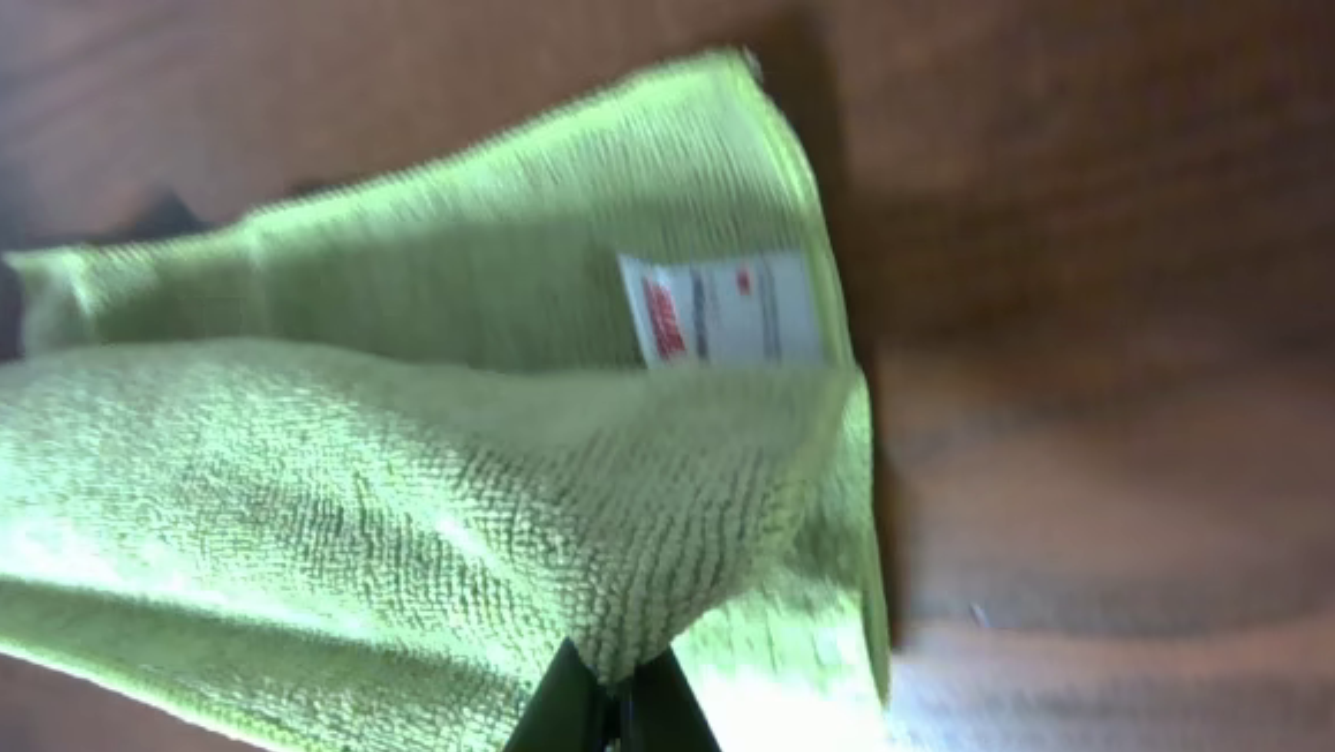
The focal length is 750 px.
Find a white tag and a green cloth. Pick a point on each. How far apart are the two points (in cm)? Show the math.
White tag: pixel (725, 312), depth ≈ 14.1 cm
Green cloth: pixel (289, 522), depth ≈ 13.3 cm
Difference across the image ≈ 8.7 cm
Depth difference = 14.1 - 13.3 = 0.8 cm
Distance = √(difference across the image² + depth difference²) = √(8.7² + 0.8²) = 8.7 cm
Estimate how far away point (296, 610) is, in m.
0.137
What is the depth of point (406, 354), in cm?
18.0
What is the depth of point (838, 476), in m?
0.133
